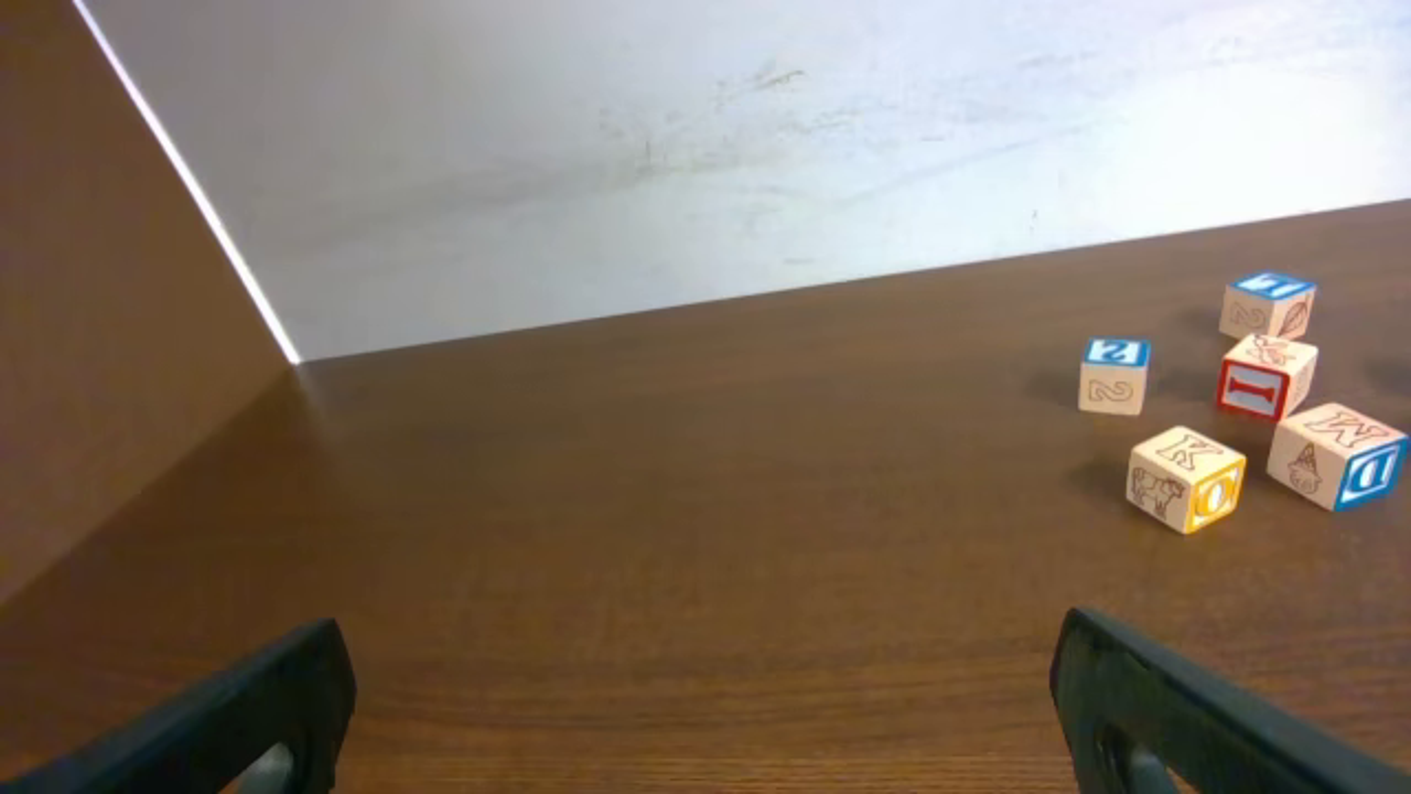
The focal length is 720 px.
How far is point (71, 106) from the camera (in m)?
0.547
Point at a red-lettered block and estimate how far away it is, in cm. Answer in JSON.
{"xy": [1266, 371], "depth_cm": 34.7}
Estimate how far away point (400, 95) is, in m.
0.576
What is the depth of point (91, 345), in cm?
53.3
